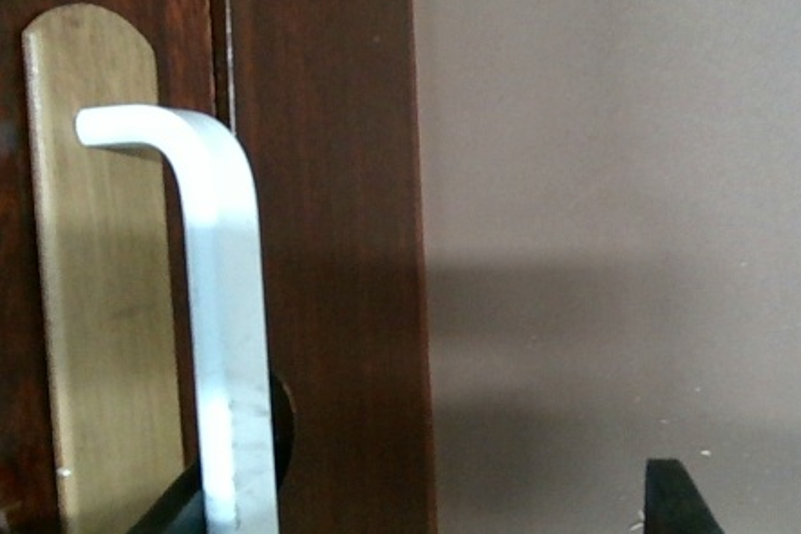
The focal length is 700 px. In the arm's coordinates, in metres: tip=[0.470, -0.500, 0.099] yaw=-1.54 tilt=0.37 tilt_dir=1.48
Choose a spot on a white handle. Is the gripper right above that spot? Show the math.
White handle: at (207, 158)
Going straight down, the gripper lands at: (562, 380)
Offset right in the image ≈ -0.022 m
Offset up in the image ≈ 0.078 m
Image right, in the arm's axes = (cos(yaw), sin(yaw)) = (cos(-1.54), sin(-1.54)) = (0.031, -1.000)
Image up, in the arm's axes = (-sin(yaw), cos(yaw)) = (1.000, 0.031)
Move = offset right × image right + offset up × image up = -0.022 × (0.031, -1.000) + 0.078 × (1.000, 0.031) = (0.077, 0.024) m
New position = tip + move = (0.470, -0.500) + (0.077, 0.024) = (0.547, -0.476) m
Distance to move = √(0.077² + 0.024²) = 0.081 m
Lined up (within 0.02 m)? 0.081 ≥ 0.02, so no
